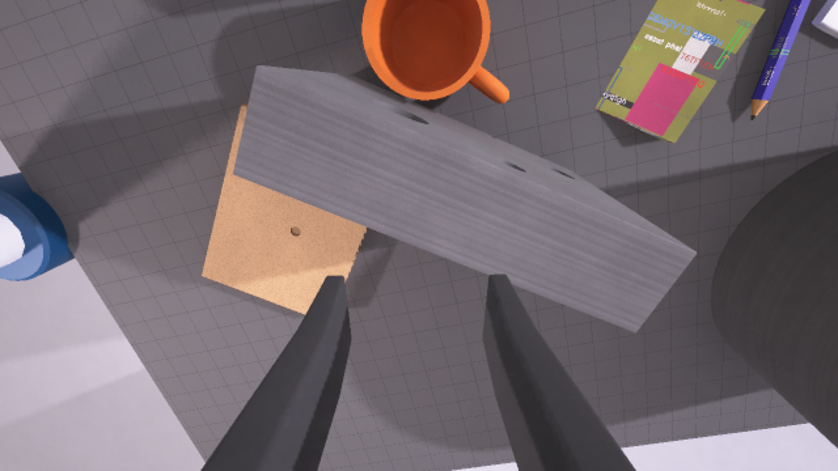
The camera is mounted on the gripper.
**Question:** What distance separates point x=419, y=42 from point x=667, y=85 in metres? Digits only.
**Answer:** 0.18

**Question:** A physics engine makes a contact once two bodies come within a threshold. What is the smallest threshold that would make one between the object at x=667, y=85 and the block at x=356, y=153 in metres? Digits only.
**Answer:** 0.05

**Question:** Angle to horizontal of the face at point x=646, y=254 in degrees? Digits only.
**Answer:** 0

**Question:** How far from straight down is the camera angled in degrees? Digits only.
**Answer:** 22

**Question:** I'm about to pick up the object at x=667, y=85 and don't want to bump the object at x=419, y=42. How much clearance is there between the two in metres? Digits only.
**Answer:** 0.08

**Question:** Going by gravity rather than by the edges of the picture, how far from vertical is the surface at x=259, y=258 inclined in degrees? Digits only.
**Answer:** 90

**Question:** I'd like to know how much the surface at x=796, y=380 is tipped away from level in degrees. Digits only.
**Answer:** 89

